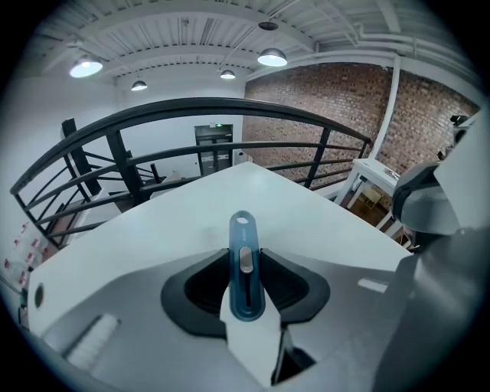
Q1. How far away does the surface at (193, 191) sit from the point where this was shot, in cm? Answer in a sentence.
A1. The surface at (193, 191) has a depth from the camera of 26.8 centimetres.

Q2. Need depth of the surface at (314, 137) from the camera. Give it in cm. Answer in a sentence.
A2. In camera coordinates, the surface at (314, 137) has a depth of 257.5 centimetres.

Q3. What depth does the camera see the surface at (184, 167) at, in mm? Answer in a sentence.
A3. The camera is separated from the surface at (184, 167) by 5641 millimetres.

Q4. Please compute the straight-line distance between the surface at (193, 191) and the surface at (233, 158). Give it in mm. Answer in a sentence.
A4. A straight line from the surface at (193, 191) to the surface at (233, 158) would be 7341 millimetres long.

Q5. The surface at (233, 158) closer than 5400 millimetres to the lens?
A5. no

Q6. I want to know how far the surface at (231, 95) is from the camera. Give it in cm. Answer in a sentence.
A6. The camera sees the surface at (231, 95) at a depth of 467.2 centimetres.

